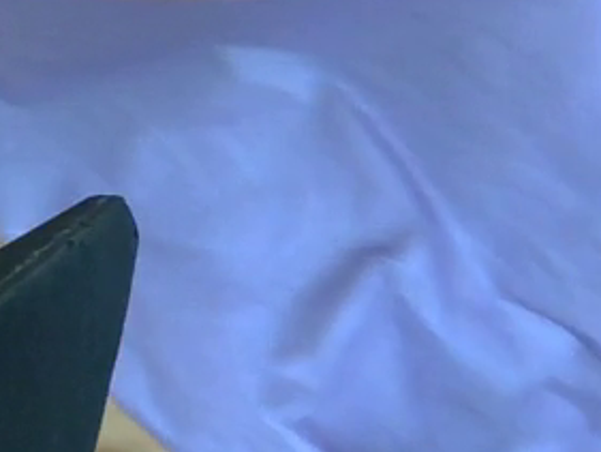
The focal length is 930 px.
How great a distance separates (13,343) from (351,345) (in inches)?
5.40

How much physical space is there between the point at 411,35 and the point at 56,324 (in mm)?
112

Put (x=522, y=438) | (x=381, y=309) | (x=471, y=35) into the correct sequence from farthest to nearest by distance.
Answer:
(x=522, y=438) > (x=381, y=309) > (x=471, y=35)

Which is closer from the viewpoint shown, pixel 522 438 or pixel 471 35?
pixel 471 35

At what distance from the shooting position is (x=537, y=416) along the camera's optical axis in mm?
269

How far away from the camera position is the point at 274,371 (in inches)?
9.31

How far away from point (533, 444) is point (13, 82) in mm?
182

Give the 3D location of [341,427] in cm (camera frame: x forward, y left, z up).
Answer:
(24.8, -1.1, -5.3)

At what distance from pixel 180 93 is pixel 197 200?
0.088ft

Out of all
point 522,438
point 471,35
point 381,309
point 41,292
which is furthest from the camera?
point 522,438

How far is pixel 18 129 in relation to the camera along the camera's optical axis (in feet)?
0.70

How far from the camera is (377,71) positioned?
20.7cm

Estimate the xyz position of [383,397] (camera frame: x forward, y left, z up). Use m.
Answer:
(0.248, -0.023, -0.045)

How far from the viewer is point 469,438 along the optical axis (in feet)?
0.87

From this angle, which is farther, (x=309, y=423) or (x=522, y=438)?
(x=522, y=438)

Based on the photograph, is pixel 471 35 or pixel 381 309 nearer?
pixel 471 35

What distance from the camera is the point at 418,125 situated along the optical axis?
213 millimetres

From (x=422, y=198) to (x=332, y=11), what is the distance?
51 mm

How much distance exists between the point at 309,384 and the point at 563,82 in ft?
0.33

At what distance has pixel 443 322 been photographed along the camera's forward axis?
0.781 feet

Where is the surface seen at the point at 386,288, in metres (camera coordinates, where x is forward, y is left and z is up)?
(0.232, -0.022, -0.015)

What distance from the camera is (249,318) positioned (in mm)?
232

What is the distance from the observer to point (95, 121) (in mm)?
211
